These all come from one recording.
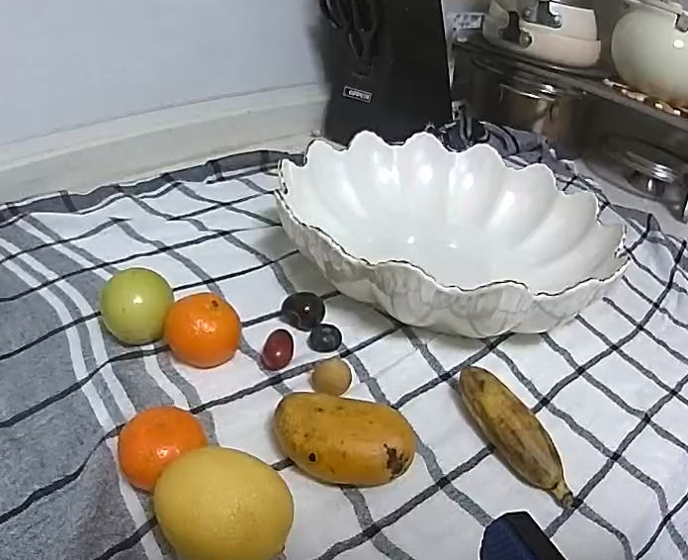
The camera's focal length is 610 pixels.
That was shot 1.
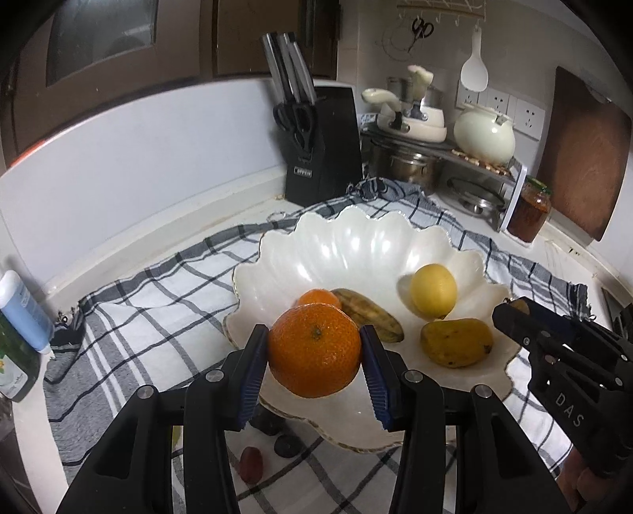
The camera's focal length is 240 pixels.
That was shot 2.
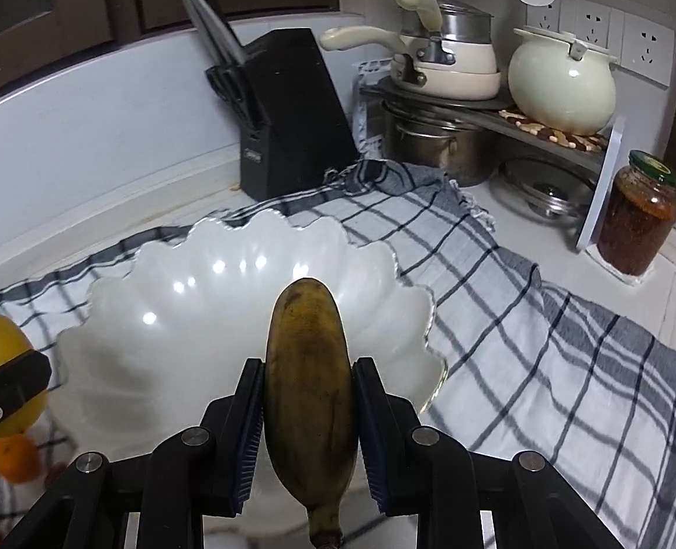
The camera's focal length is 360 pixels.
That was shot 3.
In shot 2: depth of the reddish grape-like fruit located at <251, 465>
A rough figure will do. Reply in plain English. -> Somewhere near 0.14m.
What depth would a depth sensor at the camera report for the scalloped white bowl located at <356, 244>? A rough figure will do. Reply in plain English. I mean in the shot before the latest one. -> The scalloped white bowl located at <356, 244> sits about 0.31m away.
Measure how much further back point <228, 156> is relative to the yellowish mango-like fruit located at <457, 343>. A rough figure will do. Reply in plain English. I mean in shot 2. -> 0.19m.
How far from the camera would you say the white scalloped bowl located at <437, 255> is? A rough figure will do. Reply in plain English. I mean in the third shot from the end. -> It's 0.52m away.
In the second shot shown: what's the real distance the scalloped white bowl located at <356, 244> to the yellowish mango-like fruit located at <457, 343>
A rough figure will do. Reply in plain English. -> Approximately 0.18m.
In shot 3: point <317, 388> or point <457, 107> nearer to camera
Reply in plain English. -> Looks like point <317, 388>.
